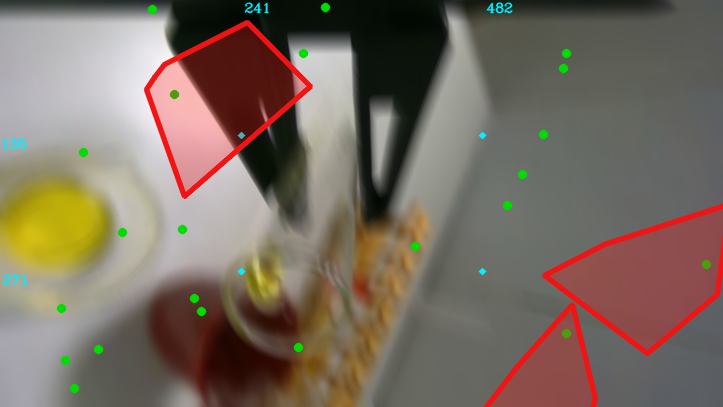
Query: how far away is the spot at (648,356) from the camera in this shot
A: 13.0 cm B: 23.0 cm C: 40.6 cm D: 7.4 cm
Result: C
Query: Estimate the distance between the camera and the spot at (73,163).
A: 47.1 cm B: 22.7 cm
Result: B
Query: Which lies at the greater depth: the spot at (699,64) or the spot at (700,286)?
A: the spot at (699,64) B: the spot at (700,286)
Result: A
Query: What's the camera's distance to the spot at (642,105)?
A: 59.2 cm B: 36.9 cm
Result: A
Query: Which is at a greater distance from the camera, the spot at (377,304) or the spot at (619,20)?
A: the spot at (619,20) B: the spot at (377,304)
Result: A
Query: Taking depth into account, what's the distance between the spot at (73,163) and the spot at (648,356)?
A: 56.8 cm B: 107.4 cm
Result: A
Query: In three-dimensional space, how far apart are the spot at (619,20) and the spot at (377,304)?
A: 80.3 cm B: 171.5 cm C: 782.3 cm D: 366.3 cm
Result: A
